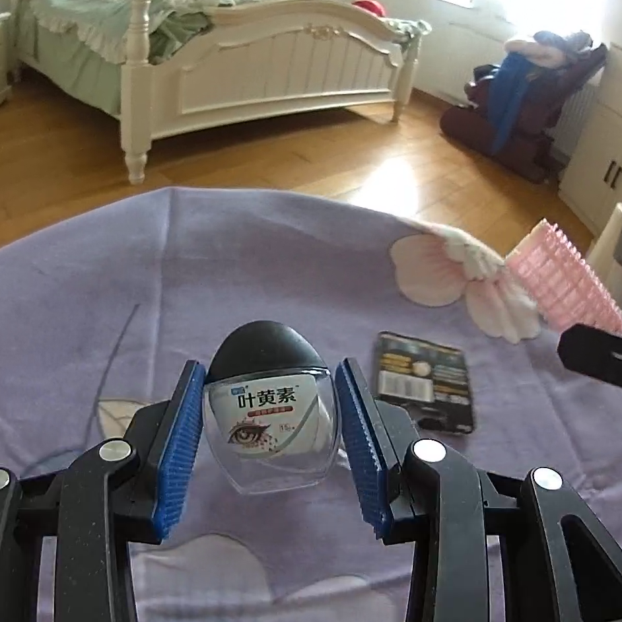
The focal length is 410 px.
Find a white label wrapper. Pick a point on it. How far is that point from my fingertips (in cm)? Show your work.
Where the fingertips would meet: pixel (264, 384), depth ≈ 13.1 cm
White label wrapper: pixel (275, 415), depth ≈ 10.6 cm
Forward = object depth − fingertip depth = 10.6 − 13.1 = -2.5 cm
Right of the fingertips ≈ 0.3 cm
Down from the fingertips ≈ 0.2 cm
Total distance = √(forward² + right² + down²) = √((-2.5)² + 0.3² + 0.2²) = 2.5 cm
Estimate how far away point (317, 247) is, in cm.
27.1
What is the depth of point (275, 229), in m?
0.28
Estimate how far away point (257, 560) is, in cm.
13.3
